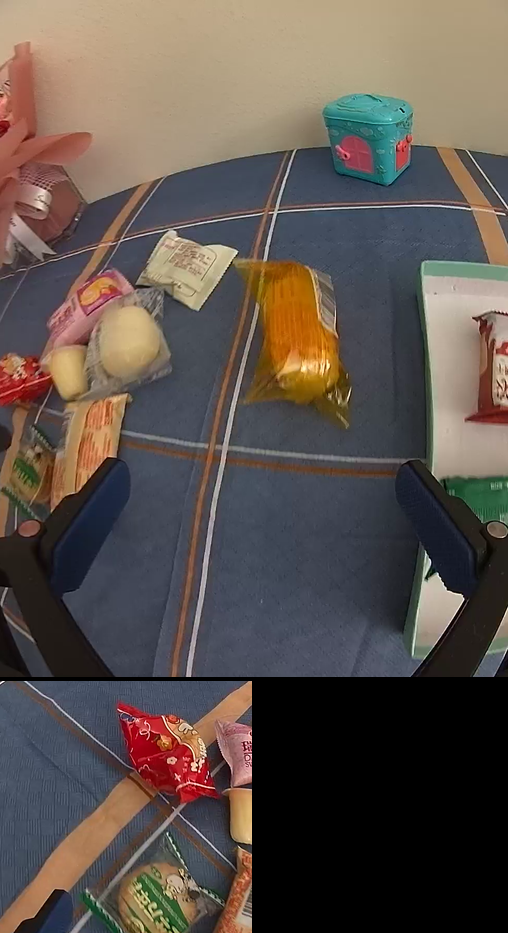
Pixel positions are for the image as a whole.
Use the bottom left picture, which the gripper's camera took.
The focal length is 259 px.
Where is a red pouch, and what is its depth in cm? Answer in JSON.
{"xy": [170, 756], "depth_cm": 15.7}
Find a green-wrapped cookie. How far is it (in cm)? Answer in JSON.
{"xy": [155, 908], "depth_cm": 15.1}
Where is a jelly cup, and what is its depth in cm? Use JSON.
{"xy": [250, 815], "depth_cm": 17.9}
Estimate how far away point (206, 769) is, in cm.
18.4
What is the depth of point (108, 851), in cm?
17.6
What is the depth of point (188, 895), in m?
0.159
